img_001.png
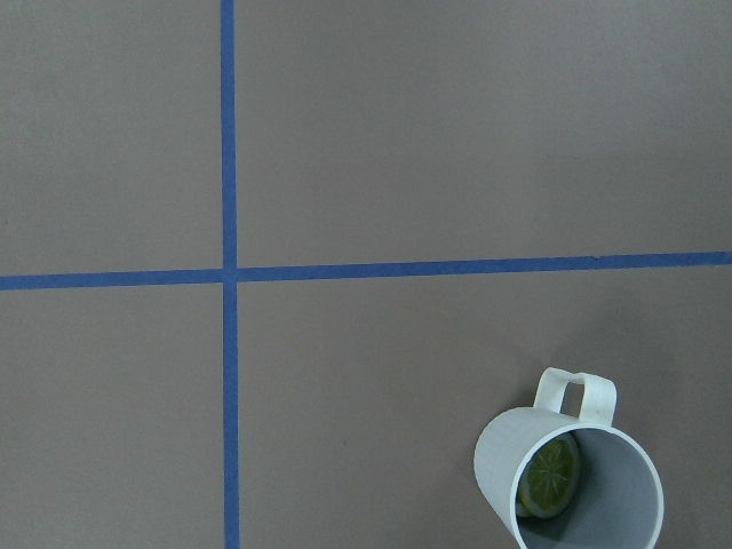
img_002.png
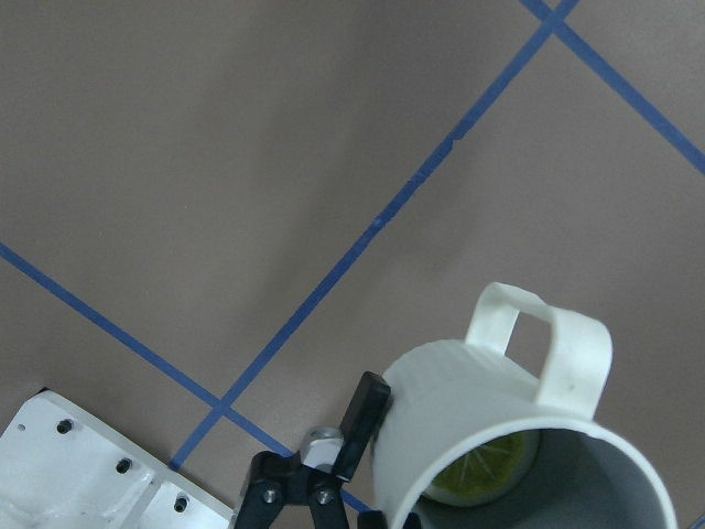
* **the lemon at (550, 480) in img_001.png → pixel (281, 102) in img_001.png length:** 32 cm.
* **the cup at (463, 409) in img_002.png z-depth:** 16 cm.
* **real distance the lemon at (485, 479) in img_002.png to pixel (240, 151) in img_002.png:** 28 cm.
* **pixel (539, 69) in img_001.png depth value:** 40 cm.
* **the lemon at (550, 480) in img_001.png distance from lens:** 35 cm.
